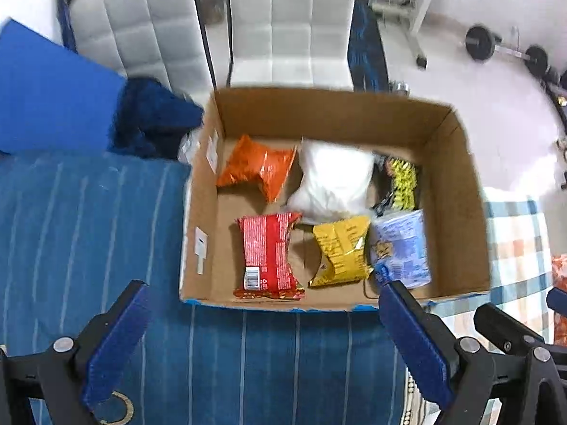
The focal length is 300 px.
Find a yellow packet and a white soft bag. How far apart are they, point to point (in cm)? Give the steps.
Yellow packet: pixel (342, 251), depth: about 32.6 cm
White soft bag: pixel (334, 180), depth: about 35.2 cm
Offset in the image plane: about 8.3 cm
Depth offset = 35.2 - 32.6 = 2.6 cm
Distance = sqrt(offset in the image plane^2 + depth offset^2) = sqrt(8.3^2 + 2.6^2) = 8.7 cm
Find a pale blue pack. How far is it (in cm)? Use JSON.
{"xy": [402, 254], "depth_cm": 31.4}
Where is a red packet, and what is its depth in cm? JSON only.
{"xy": [267, 256], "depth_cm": 33.3}
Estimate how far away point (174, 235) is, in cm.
37.5
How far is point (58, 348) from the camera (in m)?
0.063
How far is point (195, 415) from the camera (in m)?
0.286
